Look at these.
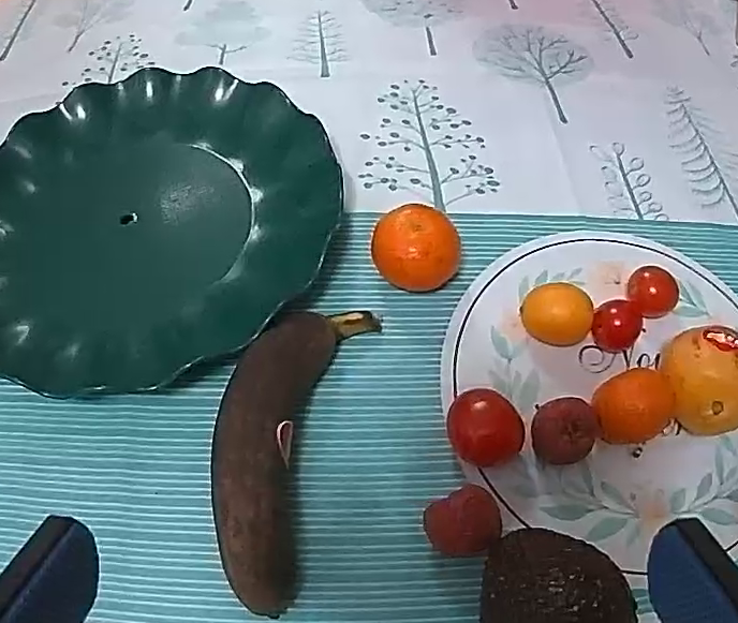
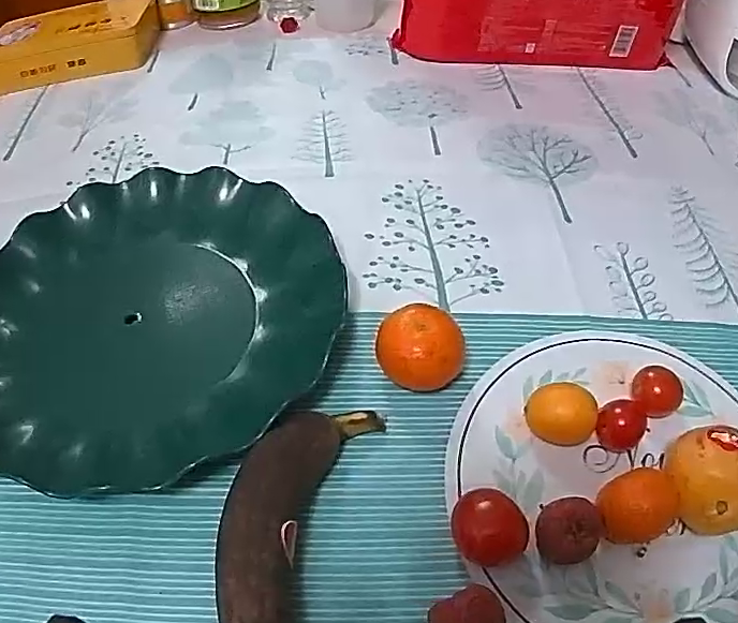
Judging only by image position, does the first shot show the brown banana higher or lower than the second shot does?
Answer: Higher
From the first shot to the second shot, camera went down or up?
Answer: Up
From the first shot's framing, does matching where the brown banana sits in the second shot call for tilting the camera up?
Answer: Yes
